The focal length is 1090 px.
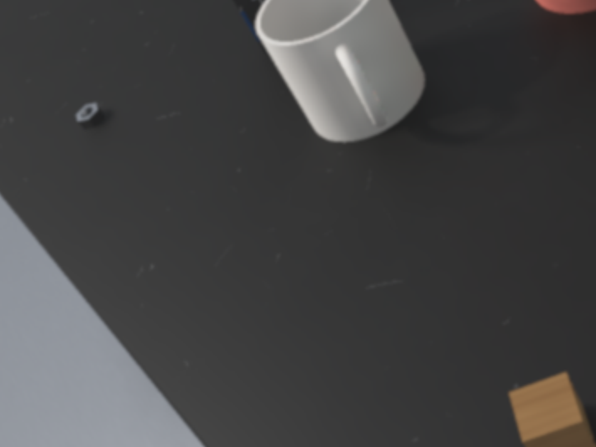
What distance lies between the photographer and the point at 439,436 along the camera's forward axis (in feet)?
1.840

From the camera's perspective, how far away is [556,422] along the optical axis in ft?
1.641

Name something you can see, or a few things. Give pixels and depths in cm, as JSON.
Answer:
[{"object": "cube", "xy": [553, 422], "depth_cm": 50.1}, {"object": "mug", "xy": [341, 49], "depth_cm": 69.4}]

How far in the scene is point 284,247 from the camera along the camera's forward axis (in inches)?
28.11

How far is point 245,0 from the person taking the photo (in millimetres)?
848

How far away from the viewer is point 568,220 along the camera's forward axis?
0.620 meters

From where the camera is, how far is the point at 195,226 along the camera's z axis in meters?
0.772

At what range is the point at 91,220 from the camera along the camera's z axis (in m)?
0.833
